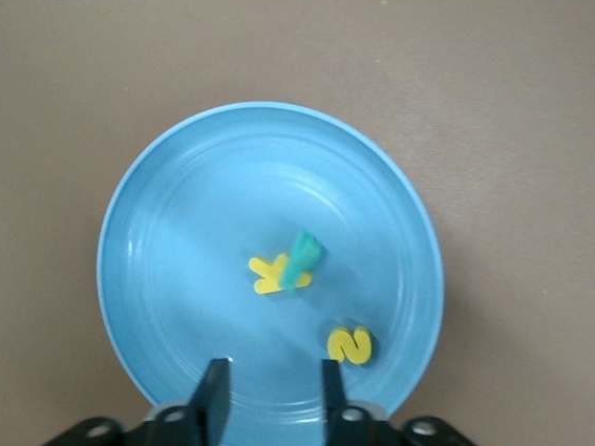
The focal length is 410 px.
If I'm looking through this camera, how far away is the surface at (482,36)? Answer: 211 mm
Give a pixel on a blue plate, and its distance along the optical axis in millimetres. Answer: (170,213), 240 mm
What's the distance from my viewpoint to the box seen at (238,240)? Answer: I can't tell, because I don't see any box.
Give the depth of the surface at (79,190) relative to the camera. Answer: 267 mm
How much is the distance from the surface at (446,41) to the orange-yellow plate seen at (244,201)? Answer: I can't find the orange-yellow plate in this picture.
